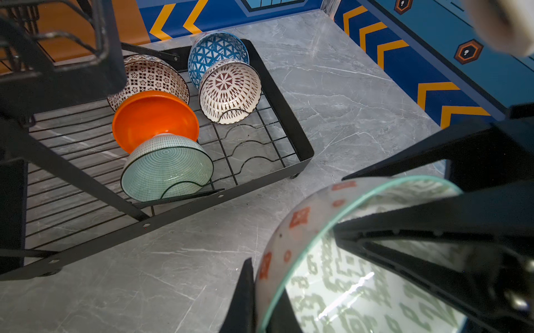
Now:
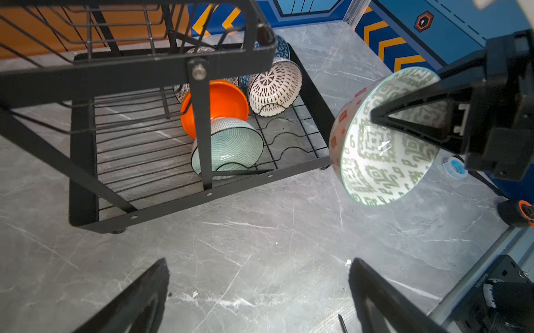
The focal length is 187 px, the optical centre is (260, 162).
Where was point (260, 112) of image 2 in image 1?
[220, 120]
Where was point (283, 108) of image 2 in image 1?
[246, 113]
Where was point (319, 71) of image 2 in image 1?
[291, 68]
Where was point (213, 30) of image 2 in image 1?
[172, 33]
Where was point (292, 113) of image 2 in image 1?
[257, 117]
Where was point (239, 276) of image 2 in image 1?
[191, 312]
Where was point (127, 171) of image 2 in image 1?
[66, 200]
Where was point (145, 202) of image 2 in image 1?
[85, 235]
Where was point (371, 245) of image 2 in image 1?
hidden
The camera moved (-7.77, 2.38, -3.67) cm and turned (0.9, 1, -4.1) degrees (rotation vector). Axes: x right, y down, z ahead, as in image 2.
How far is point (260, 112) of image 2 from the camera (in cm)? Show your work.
Match in image 1: (220, 120)
Lens distortion: small
Without the rotation = (220, 120) rotated by (-0.9, -1, 4.1) degrees = (220, 120)
Disparity in x = 220 - 260 = -40 px
Pixels from centre = 220 - 260 = -40 px
Depth = (focal length · move right - pixels from centre · move ahead) / disparity = (187 · (-7.77) - (-40) · (-3.67)) / (-40) = (-1452.99 - 146.8) / (-40) = -1599.79 / (-40) = 40.0 cm
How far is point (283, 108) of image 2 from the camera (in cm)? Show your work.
Match in image 1: (246, 113)
Lens distortion: small
Without the rotation = (246, 113) rotated by (-0.9, -1, 4.1) degrees = (246, 115)
Disparity in x = 246 - 283 = -37 px
Pixels from centre = 246 - 260 = -14 px
Depth = (focal length · move right - pixels from centre · move ahead) / disparity = (187 · (-7.77) - (-14) · (-3.67)) / (-37) = (-1452.99 - 51.38) / (-37) = -1504.37 / (-37) = 40.7 cm
